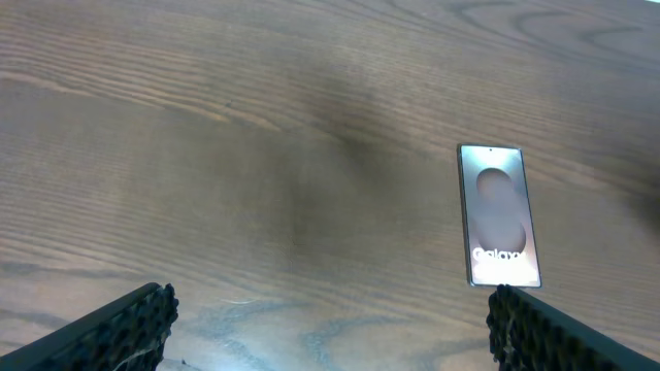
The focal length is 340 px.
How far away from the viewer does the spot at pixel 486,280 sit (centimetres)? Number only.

35.3

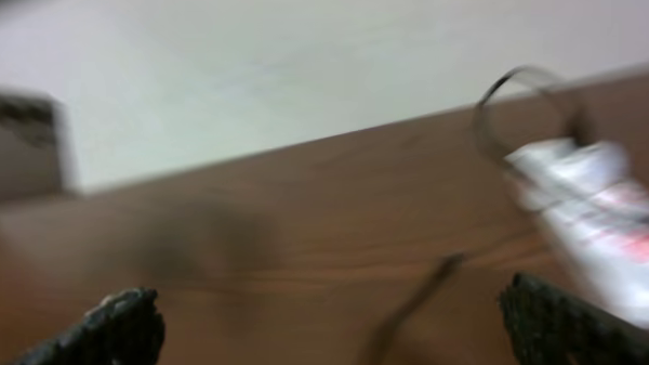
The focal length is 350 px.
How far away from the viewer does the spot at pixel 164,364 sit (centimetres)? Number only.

31.0

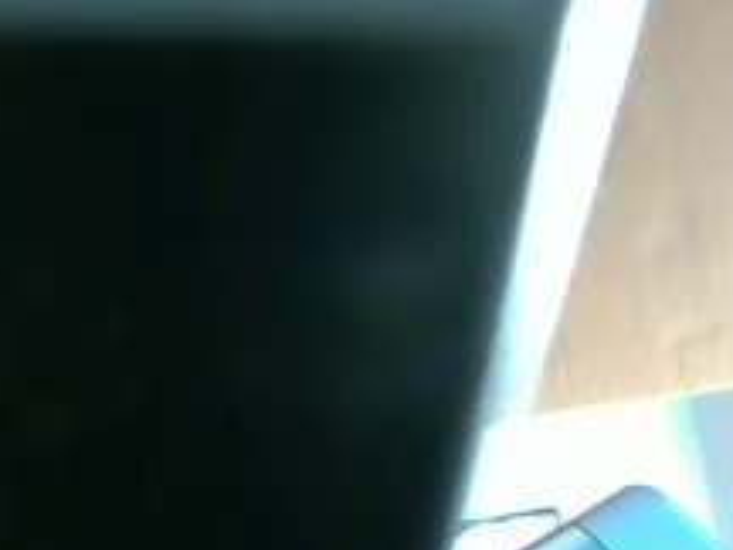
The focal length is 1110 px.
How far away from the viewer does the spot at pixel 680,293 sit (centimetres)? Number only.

96.1

